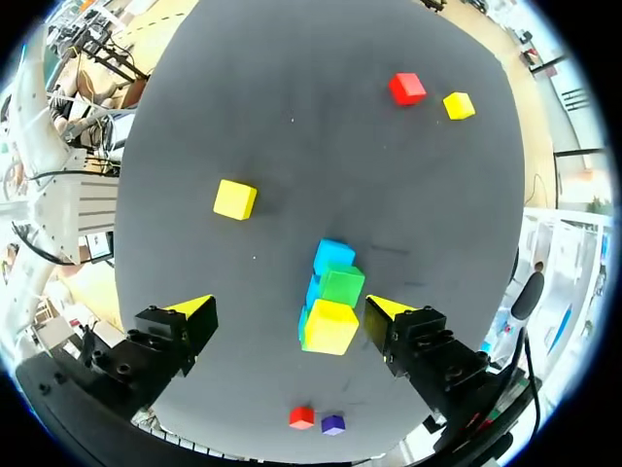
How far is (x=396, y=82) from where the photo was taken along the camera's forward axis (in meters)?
0.173

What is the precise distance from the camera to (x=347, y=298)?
15.6cm

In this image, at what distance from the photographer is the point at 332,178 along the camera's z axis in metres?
0.205

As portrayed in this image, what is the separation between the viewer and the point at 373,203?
0.679 feet

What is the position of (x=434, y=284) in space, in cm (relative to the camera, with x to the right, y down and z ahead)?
(18.0, 7.6, 21.7)

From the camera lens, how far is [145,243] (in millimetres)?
213

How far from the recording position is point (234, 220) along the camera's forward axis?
0.209 m

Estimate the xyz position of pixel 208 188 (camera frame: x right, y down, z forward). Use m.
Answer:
(-0.096, -0.041, 0.206)

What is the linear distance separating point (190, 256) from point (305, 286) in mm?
137

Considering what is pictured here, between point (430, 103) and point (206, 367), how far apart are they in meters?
0.487

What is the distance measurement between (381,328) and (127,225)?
0.304m

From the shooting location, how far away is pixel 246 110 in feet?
0.645

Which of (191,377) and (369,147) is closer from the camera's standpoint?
(369,147)

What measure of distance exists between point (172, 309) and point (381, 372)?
30.3cm

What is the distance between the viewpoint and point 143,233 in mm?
212

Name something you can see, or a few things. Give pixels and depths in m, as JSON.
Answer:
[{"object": "stacked yellow cube", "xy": [330, 326], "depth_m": 0.127}]

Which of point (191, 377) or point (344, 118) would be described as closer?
point (344, 118)

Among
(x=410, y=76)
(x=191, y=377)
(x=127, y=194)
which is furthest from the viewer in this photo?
(x=191, y=377)
